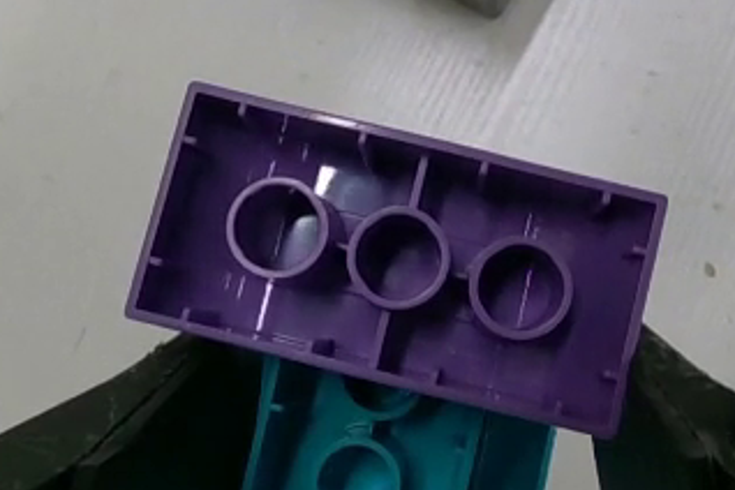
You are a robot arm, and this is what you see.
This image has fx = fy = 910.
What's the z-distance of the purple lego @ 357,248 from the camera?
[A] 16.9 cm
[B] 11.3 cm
B
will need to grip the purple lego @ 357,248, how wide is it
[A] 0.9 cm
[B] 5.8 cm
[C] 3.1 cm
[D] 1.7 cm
C
